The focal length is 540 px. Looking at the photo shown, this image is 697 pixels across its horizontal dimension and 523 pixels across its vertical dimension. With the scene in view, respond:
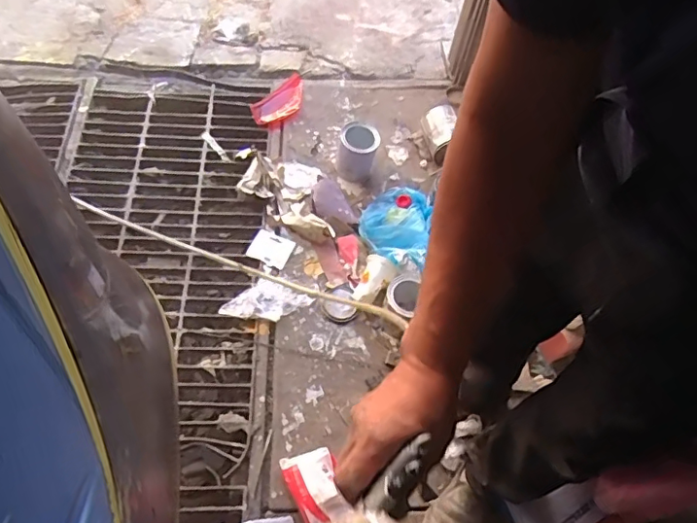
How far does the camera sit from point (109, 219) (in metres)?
1.405

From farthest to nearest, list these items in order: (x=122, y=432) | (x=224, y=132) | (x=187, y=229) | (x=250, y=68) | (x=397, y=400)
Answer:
(x=250, y=68)
(x=224, y=132)
(x=187, y=229)
(x=122, y=432)
(x=397, y=400)

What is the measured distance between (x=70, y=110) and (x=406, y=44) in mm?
1081

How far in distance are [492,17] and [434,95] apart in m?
1.358

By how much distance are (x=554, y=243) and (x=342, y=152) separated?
0.981 m

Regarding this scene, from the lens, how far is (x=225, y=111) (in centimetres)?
159.2

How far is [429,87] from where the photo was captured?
67.34 inches

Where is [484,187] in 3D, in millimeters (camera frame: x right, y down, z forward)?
(115, -63, 459)

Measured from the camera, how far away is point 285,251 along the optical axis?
1.395 m

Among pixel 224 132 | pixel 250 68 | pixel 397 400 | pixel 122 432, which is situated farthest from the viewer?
pixel 250 68

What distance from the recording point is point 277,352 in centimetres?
127.0

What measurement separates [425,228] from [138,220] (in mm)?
740

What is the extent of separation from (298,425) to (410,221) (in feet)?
1.909

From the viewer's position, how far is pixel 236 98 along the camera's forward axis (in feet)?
5.286

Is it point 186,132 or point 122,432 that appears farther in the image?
point 186,132

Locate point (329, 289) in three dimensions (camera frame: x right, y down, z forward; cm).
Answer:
(-4.9, 7.0, 137.1)

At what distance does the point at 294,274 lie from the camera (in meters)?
1.374

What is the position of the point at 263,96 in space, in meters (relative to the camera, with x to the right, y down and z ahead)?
(-0.252, -0.491, 1.622)

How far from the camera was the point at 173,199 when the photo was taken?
1445mm

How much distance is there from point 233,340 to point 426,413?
0.862 metres

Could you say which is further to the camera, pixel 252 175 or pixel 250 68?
pixel 250 68

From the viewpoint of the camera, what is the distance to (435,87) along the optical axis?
1.719 metres

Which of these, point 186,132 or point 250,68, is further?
point 250,68
